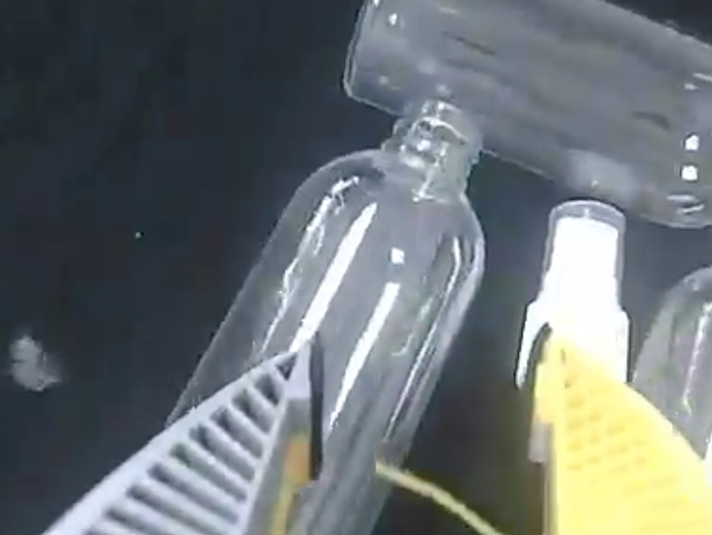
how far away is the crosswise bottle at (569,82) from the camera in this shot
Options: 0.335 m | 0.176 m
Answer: 0.176 m
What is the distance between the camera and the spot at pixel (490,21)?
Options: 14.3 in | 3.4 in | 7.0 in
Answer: 7.0 in
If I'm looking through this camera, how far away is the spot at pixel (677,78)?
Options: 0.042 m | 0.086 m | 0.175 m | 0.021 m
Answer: 0.175 m
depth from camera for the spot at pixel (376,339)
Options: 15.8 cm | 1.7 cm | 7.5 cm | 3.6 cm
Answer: 15.8 cm
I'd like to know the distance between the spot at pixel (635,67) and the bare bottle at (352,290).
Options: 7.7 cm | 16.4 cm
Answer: 7.7 cm
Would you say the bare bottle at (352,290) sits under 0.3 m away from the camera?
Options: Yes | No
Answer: Yes
